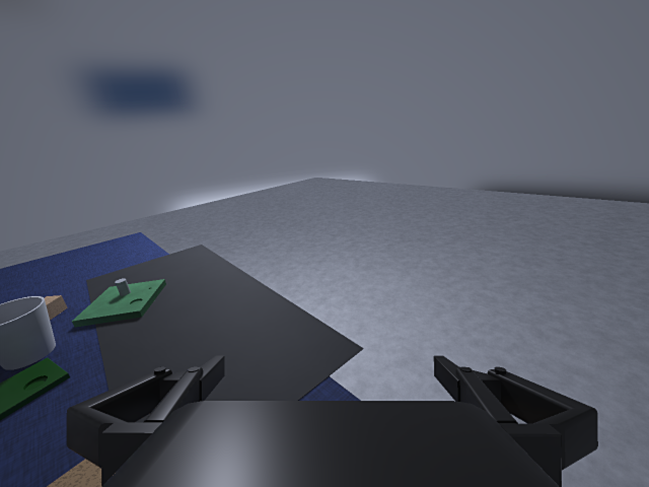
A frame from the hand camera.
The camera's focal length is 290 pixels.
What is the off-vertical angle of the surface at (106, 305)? 90°.
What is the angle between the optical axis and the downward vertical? 68°.
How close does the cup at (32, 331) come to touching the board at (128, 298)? 3.4 cm.
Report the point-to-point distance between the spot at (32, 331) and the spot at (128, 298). 15.2 cm.
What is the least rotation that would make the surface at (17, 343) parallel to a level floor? 81°.
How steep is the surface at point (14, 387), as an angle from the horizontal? 0°.
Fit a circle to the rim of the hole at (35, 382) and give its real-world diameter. 2.5 cm.
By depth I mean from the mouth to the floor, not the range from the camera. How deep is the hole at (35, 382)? 0.4 cm.
